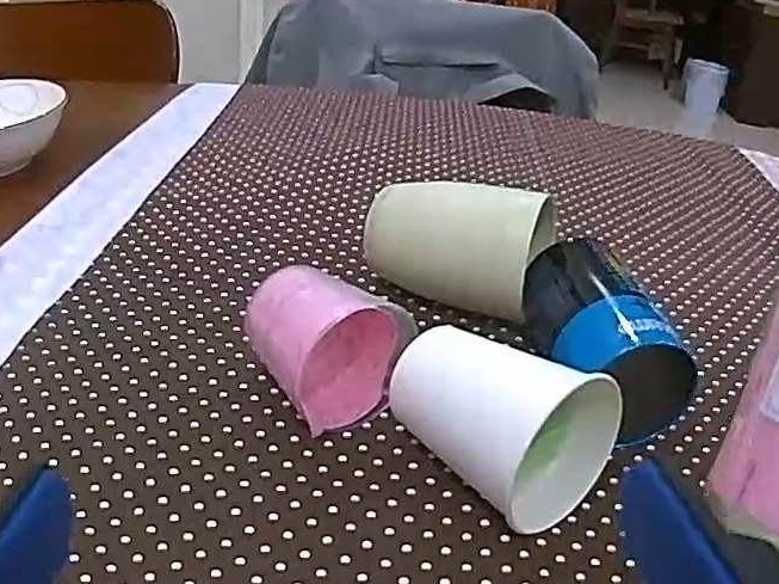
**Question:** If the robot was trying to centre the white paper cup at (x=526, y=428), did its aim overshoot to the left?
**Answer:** Yes.

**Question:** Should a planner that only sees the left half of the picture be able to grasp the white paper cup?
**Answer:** No.

